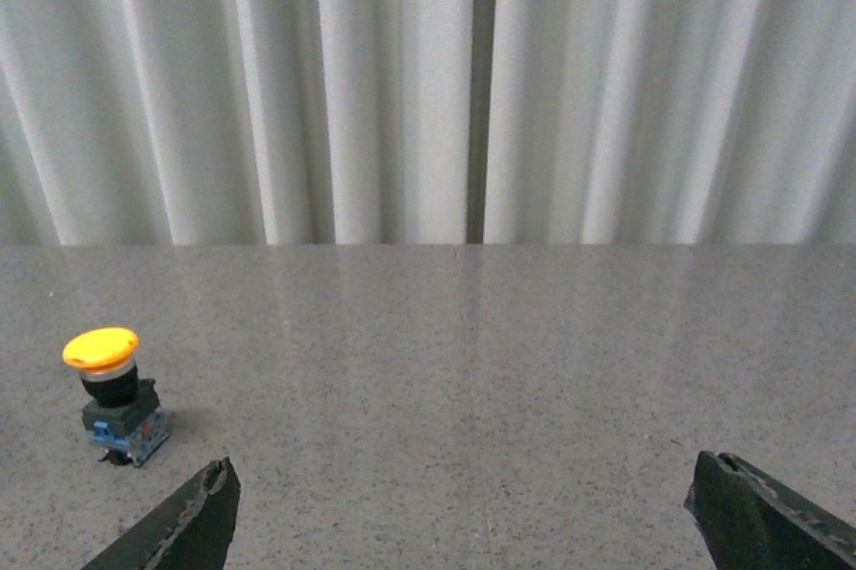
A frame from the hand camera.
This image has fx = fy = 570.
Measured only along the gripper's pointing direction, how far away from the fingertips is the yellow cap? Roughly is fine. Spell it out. nineteen centimetres
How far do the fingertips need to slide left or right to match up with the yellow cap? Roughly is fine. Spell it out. eighteen centimetres to the left
